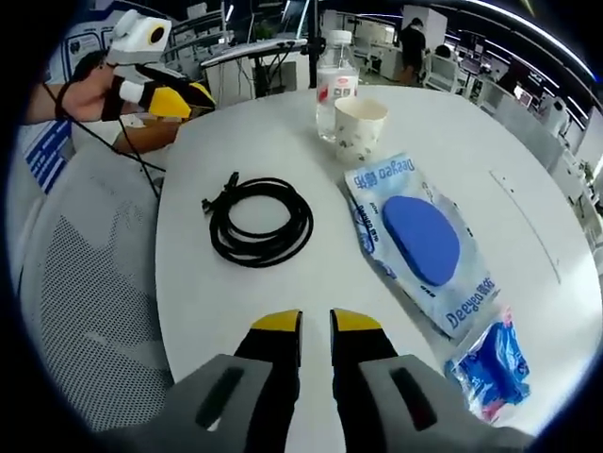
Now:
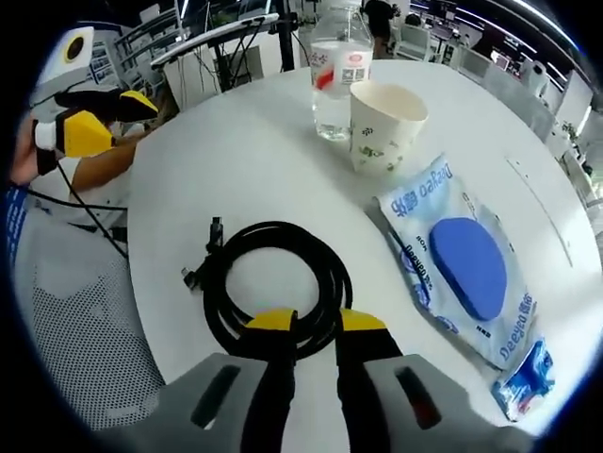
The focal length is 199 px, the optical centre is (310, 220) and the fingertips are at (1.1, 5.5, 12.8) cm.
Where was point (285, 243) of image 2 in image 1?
[275, 193]
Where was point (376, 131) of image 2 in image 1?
[345, 128]
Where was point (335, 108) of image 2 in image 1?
[328, 115]
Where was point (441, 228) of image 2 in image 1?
[394, 201]
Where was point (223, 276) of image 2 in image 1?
[230, 205]
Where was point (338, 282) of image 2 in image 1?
[304, 218]
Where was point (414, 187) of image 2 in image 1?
[374, 169]
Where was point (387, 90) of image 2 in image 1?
[363, 102]
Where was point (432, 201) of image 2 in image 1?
[391, 183]
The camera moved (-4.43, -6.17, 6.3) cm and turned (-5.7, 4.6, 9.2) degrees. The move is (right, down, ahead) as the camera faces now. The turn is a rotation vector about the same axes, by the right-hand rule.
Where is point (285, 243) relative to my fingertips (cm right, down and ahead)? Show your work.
In image 1: (275, 193)
Lens distortion: small
Corrected for the turn = (275, 193) rotated by (5.7, -4.6, -9.2) degrees = (252, 179)
Shift in y = 179 - 243 = -64 px
Pixels from centre = 179 - 220 = -41 px
Depth = (focal length × move down - pixels from centre × move ahead) / shift = (199 × (-6.17) - (-41) × 6.3) / (-64) = (-1227.83 - (-258.3)) / (-64) = -969.53 / (-64) = 15.1 cm
Right of the camera = (x - centre x) × depth / focal length = (285 - 310) × 15.1 / 199 = -1.9 cm
Down from the camera = (y - centre y) × depth / focal length = (243 - 220) × 15.1 / 199 = 1.7 cm
Offset = (right, down, depth) - fingertips = (-1.9, 1.7, 15.1) - (1.1, 5.5, 12.8) = (-3.0, -3.8, 2.3) cm
Between the fingers? no
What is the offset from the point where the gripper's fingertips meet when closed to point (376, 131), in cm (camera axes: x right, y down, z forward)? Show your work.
In image 1: (345, 128)
Lens distortion: large, but it has little effect on this depth
Corrected for the turn = (345, 128) rotated by (5.7, -4.6, -9.2) degrees = (313, 100)
Shift in x = 313 - 376 = -63 px
Pixels from centre = 313 - 310 = 3 px
Depth = (focal length × move right - pixels from centre × move ahead) / shift = (199 × (-4.43) - 3 × 6.3) / (-63) = (-881.57 - 18.9) / (-63) = -900.47 / (-63) = 14.3 cm
Right of the camera ≈ 5.3 cm
Down from the camera ≈ -7.2 cm
Offset = (right, down, depth) - fingertips = (5.3, -7.2, 14.3) - (1.1, 5.5, 12.8) = (4.2, -12.7, 1.5) cm
Between the fingers? no
